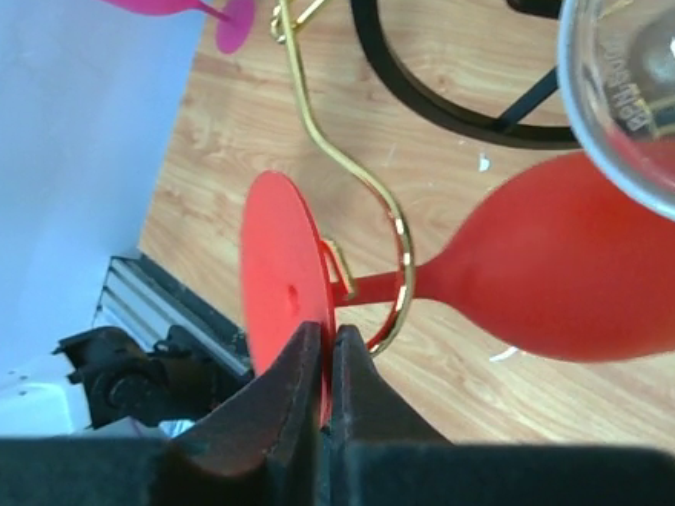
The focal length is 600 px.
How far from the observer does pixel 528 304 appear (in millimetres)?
174

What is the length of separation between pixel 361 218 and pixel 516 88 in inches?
6.63

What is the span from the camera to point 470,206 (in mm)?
443

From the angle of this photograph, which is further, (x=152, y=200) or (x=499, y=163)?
(x=152, y=200)

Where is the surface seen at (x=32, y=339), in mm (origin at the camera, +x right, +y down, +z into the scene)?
(-414, 118, 819)

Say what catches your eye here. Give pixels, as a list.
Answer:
- gold wine glass rack (404, 256)
- red wine glass (592, 281)

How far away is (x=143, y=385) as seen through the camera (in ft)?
1.782

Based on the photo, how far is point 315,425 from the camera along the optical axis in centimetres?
10.5

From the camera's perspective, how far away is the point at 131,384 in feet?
1.753

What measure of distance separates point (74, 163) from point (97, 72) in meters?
0.119

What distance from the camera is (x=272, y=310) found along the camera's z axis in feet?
0.575

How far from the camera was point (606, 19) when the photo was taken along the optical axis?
0.311 feet

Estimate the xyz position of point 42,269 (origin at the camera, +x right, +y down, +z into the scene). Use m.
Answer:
(-0.391, 0.022, 0.799)

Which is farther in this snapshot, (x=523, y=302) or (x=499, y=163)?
(x=499, y=163)

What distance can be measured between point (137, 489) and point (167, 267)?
74.1cm

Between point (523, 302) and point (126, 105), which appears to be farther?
point (126, 105)

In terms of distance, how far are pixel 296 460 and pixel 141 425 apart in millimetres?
564

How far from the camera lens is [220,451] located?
73mm
